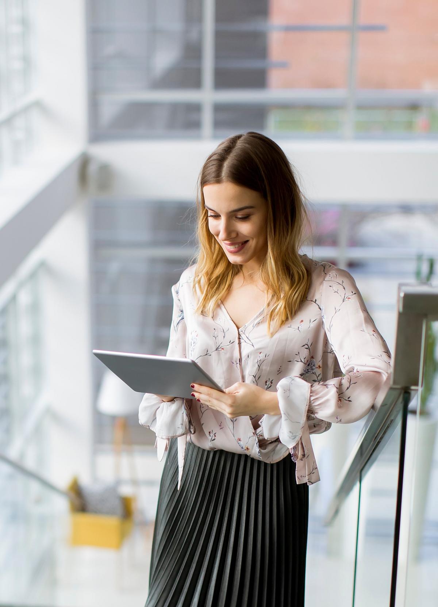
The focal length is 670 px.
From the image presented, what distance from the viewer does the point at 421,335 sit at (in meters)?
1.08

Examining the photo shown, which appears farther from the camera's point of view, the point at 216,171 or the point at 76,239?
the point at 76,239

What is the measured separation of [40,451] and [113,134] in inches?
126

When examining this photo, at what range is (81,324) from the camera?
20.9ft

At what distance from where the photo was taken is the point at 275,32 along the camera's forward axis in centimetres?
594

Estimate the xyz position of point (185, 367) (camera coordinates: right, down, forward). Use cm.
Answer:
(-7, 13, 139)

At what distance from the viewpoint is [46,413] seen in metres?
6.71

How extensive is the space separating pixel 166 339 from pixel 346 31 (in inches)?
132

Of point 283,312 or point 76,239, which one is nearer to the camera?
point 283,312

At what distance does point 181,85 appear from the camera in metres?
6.14

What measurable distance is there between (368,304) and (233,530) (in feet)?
17.1

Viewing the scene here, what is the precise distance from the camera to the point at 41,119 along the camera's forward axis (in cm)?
555

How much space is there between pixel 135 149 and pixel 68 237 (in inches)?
43.1

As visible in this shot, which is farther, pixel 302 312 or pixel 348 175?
pixel 348 175

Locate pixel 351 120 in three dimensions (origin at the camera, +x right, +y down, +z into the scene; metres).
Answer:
(1.16, -1.61, 5.93)

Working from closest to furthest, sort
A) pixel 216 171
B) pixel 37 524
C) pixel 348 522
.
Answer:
pixel 216 171 → pixel 348 522 → pixel 37 524

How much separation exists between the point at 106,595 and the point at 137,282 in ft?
9.93

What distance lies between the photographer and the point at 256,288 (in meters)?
1.70

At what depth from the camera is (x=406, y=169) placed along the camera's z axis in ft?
18.0

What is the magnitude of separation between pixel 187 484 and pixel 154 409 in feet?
0.68

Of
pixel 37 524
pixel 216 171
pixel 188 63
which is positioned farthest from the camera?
pixel 188 63

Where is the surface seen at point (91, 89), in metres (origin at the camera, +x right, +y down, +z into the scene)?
(-1.12, -1.88, 5.94)

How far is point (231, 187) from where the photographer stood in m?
1.54
